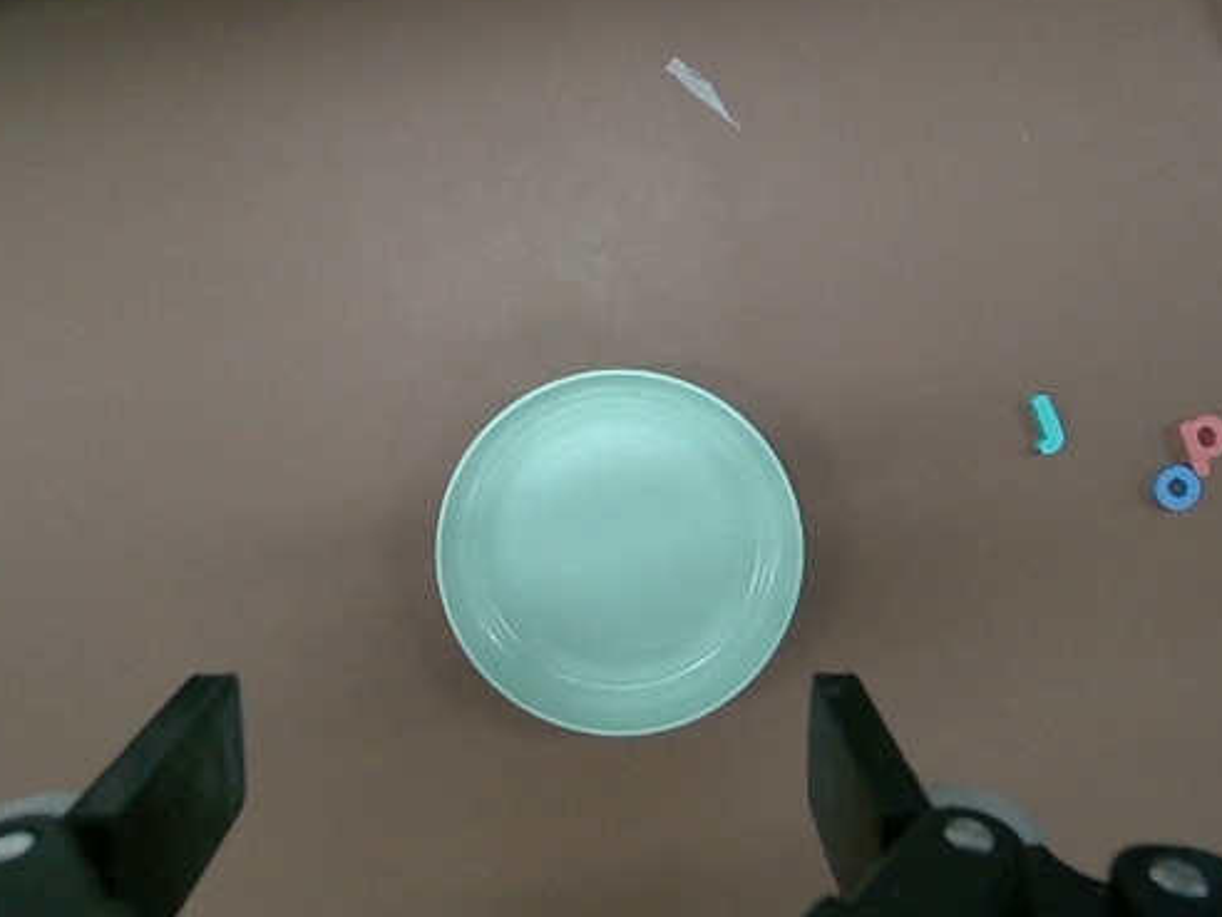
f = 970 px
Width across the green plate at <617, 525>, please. 0.197 metres
